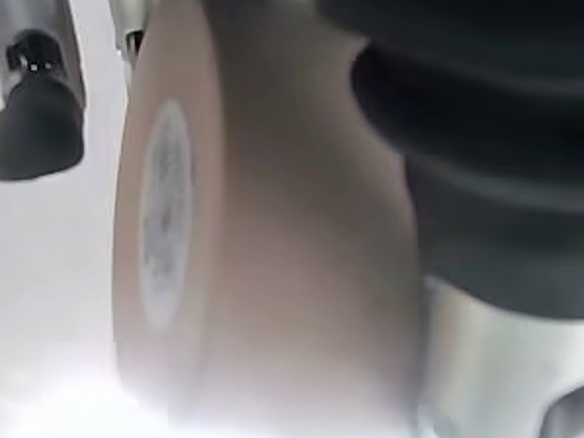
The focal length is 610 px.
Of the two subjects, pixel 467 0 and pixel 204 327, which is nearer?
pixel 467 0

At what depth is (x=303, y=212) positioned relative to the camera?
82 mm

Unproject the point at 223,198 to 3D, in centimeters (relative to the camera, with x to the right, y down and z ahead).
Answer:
(-0.9, -0.3, 7.9)

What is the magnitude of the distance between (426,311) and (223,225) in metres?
0.030

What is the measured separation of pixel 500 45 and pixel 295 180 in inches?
1.36

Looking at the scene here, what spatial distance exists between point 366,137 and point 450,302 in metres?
0.025

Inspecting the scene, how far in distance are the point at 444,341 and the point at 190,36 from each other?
0.194 ft

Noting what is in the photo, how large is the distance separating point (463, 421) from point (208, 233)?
42 millimetres

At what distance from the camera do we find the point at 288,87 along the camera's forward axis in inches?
3.39

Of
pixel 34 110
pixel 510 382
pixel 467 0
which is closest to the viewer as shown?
pixel 467 0

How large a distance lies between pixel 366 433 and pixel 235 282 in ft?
0.104

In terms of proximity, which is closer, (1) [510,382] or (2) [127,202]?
(1) [510,382]

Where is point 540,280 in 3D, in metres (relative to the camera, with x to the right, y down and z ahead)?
(0.026, 0.006, 0.067)

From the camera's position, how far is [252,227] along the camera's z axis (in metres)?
0.080

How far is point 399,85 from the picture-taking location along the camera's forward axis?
65 millimetres

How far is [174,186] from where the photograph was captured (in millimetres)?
96

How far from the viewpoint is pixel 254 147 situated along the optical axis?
3.19 inches

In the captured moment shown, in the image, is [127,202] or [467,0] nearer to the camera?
[467,0]

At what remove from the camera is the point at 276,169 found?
0.267 ft

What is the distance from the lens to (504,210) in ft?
0.210

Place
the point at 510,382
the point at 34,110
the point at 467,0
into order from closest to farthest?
the point at 467,0
the point at 510,382
the point at 34,110

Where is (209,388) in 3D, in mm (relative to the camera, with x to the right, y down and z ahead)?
(-12, 24, 85)

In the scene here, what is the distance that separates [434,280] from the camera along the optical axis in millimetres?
77
